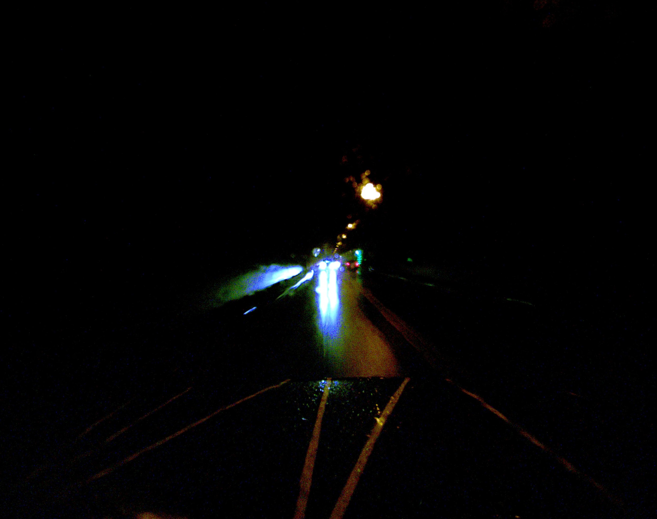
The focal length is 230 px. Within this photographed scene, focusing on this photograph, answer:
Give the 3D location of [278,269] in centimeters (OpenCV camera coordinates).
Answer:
(-347, 49, 1575)

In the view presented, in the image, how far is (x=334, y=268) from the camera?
3619 cm

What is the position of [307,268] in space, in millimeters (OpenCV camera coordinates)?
(-3354, 985, 34917)

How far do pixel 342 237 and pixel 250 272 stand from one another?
26566 millimetres

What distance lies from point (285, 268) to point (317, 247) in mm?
35714

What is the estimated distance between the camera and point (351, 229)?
2662 centimetres

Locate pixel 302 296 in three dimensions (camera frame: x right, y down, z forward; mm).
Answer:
(-1264, 1581, 10703)

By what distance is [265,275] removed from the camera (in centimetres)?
1256

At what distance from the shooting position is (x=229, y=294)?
802 cm

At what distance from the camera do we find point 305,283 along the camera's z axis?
54.6ft

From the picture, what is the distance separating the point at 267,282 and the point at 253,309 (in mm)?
5241

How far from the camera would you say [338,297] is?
10146mm

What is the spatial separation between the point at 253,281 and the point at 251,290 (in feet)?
1.72

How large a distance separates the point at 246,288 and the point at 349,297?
437 centimetres

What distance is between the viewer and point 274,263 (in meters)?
14.8

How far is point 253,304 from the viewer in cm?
830

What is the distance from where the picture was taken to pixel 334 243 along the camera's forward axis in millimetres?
50928
